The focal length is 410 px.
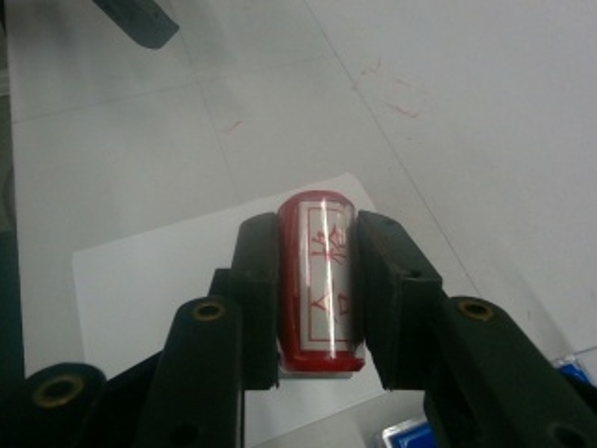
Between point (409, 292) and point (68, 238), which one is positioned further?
point (68, 238)

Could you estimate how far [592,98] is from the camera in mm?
266

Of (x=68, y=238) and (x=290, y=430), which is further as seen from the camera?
(x=68, y=238)

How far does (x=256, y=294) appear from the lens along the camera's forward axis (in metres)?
0.071

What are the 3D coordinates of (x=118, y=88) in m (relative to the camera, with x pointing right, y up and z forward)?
(-0.106, 0.080, 0.234)

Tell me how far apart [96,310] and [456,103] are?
0.754ft

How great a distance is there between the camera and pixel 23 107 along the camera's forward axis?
221 millimetres

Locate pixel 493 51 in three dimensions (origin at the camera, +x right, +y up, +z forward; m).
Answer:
(0.132, 0.117, 0.279)

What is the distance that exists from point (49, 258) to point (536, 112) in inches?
11.19

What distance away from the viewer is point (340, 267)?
87 mm

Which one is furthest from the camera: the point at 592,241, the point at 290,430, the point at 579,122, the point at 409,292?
the point at 579,122

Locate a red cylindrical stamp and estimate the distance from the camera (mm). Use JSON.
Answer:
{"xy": [321, 280], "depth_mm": 85}

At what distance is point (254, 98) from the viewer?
0.788 feet

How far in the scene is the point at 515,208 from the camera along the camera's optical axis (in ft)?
0.718

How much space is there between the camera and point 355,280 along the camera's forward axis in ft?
0.286

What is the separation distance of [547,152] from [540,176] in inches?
0.79

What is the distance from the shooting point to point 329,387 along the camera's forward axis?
16.6 cm

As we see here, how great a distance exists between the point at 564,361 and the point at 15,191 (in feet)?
0.885
